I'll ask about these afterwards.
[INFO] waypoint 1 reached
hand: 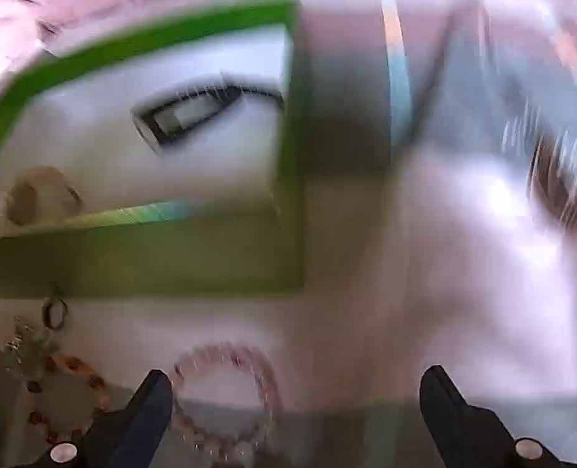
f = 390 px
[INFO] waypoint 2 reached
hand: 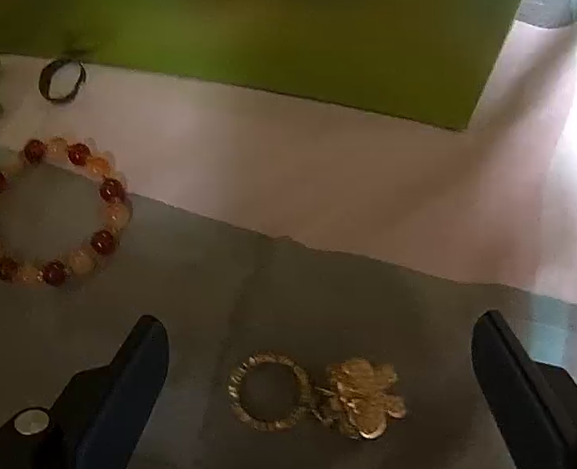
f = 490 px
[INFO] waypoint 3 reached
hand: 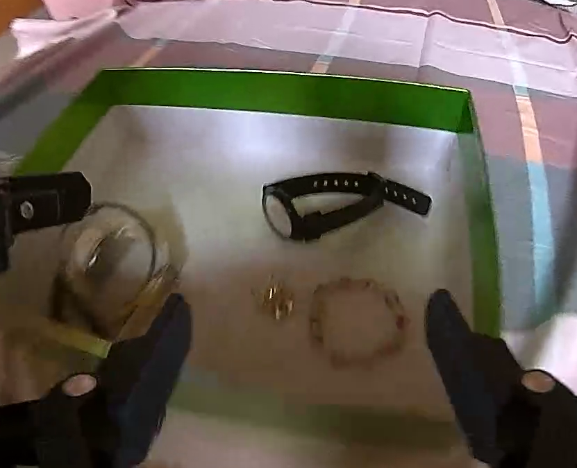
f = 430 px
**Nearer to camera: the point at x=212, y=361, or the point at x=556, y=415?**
point at x=556, y=415

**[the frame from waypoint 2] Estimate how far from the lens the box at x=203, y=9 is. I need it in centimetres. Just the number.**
13.8

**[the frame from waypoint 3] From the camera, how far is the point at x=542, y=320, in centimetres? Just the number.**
21.2

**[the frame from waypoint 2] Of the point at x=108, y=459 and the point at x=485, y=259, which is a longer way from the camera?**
point at x=485, y=259

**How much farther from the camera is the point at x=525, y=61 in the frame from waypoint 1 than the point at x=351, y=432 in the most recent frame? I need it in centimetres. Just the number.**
8.9

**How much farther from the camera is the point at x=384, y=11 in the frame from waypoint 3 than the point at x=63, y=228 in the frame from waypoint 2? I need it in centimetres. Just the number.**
34.2

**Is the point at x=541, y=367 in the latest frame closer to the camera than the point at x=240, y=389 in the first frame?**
no

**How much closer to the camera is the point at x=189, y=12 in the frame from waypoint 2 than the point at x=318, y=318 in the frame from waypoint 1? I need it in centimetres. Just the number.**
3.5

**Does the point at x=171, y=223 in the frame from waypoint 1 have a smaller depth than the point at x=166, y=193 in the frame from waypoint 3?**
yes

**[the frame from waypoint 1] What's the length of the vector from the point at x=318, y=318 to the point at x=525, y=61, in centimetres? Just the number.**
27.8

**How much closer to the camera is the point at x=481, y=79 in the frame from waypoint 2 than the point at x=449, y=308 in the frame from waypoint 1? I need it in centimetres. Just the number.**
3.1

